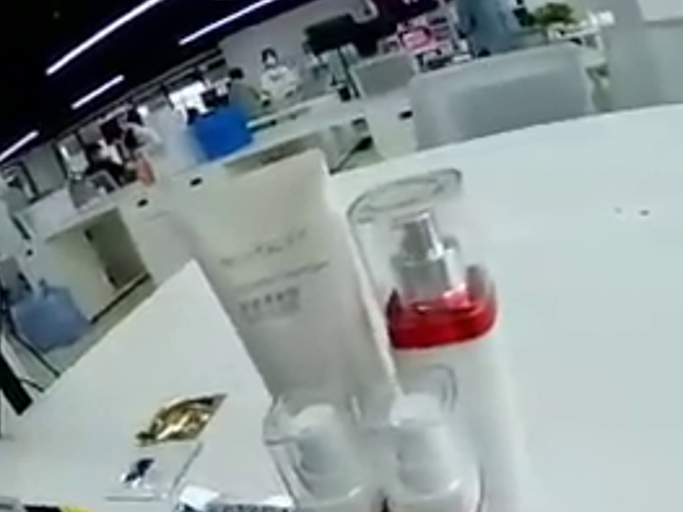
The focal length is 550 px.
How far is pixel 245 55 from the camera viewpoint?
551.1 cm

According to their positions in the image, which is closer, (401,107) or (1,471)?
(1,471)

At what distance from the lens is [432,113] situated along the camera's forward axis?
1251mm

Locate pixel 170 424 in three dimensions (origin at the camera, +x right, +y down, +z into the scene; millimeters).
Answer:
(-142, 139, 423)

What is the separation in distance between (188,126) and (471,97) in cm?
209.2

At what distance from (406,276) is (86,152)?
555.7 cm

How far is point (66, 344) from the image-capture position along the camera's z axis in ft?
10.204

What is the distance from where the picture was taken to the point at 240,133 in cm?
294.0

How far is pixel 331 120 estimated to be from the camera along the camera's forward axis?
2.648 metres

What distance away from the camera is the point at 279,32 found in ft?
17.980

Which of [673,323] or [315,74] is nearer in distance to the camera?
[673,323]

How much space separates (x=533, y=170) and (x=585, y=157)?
0.087 meters

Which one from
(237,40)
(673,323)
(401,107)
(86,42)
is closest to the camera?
(673,323)

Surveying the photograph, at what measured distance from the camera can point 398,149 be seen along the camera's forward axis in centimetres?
230.7

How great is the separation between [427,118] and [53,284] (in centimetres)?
287.3

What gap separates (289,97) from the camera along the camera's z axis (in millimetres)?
5123

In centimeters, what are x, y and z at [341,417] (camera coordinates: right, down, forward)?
(0.1, 4.7, 15.7)

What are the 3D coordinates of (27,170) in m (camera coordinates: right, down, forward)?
(-3.146, -1.026, 4.934)

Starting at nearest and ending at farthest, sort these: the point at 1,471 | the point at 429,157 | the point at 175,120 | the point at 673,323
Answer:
the point at 673,323
the point at 1,471
the point at 429,157
the point at 175,120

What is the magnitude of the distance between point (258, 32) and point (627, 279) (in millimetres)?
5720

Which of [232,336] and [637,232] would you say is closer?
[637,232]

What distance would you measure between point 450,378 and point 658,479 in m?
0.159

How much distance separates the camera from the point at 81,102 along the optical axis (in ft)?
16.983
